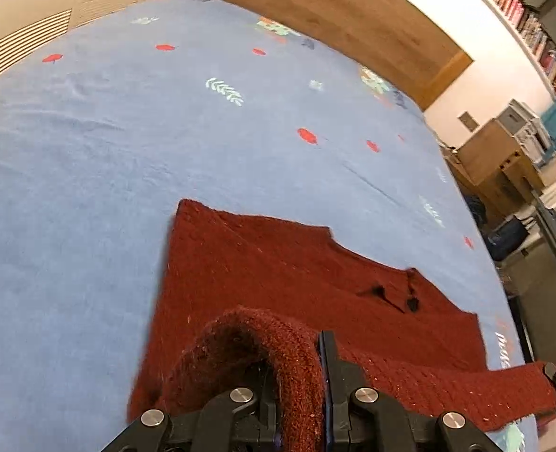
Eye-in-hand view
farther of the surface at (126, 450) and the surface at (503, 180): The surface at (503, 180).
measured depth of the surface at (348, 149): 23.7in.
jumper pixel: (280, 270)
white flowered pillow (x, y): Not in this picture.
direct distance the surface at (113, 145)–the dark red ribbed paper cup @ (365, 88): Dark red ribbed paper cup not visible.
